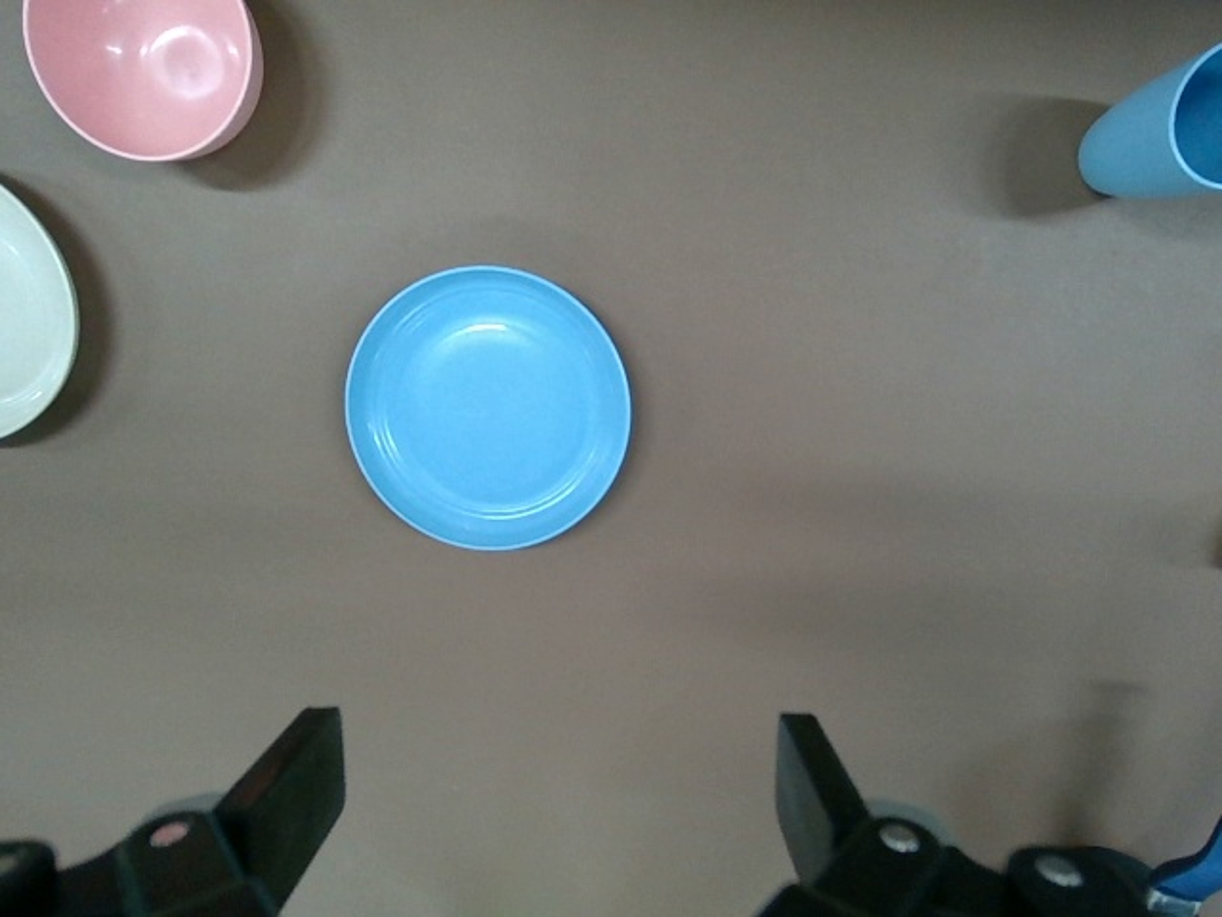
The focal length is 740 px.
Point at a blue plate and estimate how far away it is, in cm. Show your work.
Location: (489, 405)
Edge pixels: (346, 407), (629, 407)
Apparent size = 629 - 346 = 283 px
True size: about 20.0 cm
Depth = focal length * true size / apparent size = 740 * 20.0 / 283 = 52.3 cm
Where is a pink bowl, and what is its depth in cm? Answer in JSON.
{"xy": [155, 81], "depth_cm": 48.3}
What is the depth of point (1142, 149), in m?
0.432
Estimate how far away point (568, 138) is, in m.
0.498
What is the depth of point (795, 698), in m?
0.580
